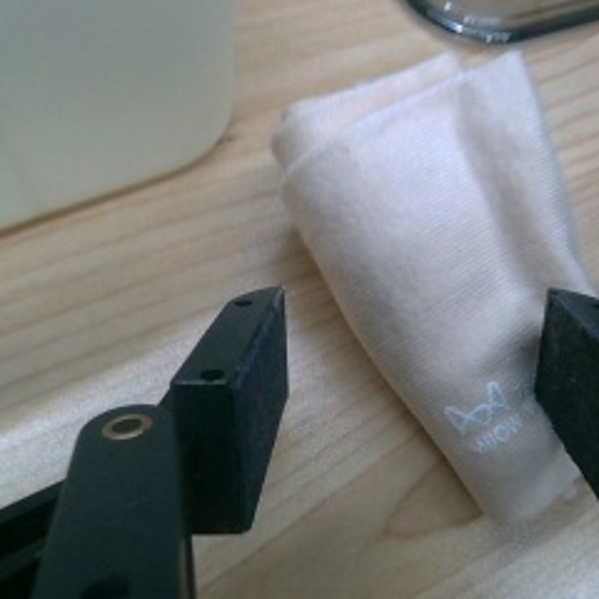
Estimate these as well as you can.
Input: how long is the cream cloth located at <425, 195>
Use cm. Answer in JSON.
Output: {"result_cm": 9.3}
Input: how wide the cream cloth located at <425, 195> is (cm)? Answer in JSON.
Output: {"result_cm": 4.5}
